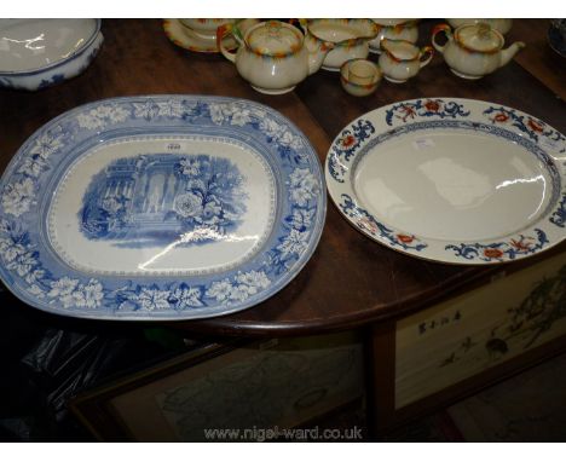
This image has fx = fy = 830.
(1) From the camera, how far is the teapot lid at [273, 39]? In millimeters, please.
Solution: It's roughly 1597 millimeters from the lens.
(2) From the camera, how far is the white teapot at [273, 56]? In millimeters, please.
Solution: It's roughly 1541 millimeters from the lens.
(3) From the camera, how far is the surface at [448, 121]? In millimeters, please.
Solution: It's roughly 1560 millimeters from the lens.
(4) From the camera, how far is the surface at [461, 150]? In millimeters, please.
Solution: It's roughly 1541 millimeters from the lens.
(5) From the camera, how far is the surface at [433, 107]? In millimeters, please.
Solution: It's roughly 1566 millimeters from the lens.
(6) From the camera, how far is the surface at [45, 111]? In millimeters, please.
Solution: It's roughly 1602 millimeters from the lens.
